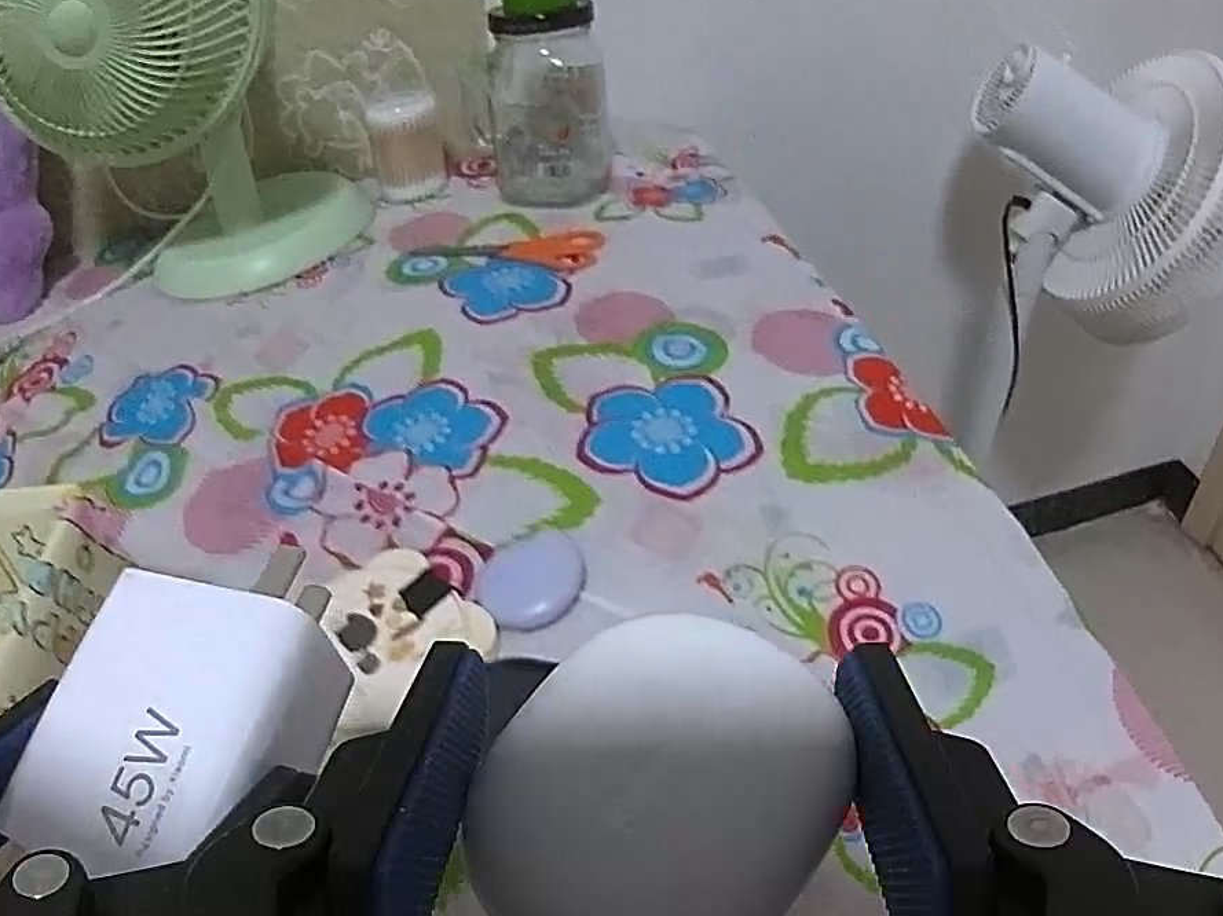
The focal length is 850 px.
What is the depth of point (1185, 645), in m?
1.099
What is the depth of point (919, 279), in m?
0.879
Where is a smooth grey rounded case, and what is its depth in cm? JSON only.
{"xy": [661, 801], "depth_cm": 9.9}
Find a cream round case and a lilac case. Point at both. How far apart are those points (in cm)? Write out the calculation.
Cream round case: at (385, 614), depth ≈ 29.6 cm
Lilac case: at (537, 587), depth ≈ 30.5 cm
Difference in the image plane ≈ 5.7 cm
Depth difference = 30.5 − 29.6 = 0.9 cm
Distance = √(difference in the image plane² + depth difference²) = √(5.7² + 0.9²) = 5.8 cm
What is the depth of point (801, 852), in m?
0.097
